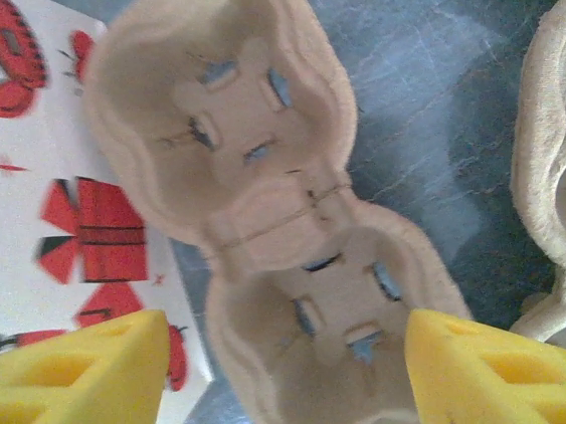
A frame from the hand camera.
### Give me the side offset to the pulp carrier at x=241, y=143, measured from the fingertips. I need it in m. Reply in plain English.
Best guess: 0.023 metres to the left.

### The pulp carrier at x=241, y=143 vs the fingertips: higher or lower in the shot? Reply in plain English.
The pulp carrier at x=241, y=143 is higher in the shot.

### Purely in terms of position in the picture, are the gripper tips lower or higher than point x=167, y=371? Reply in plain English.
In the picture, the gripper tips appear higher than point x=167, y=371.

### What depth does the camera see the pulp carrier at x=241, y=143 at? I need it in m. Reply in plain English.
Looks like 0.204 metres.

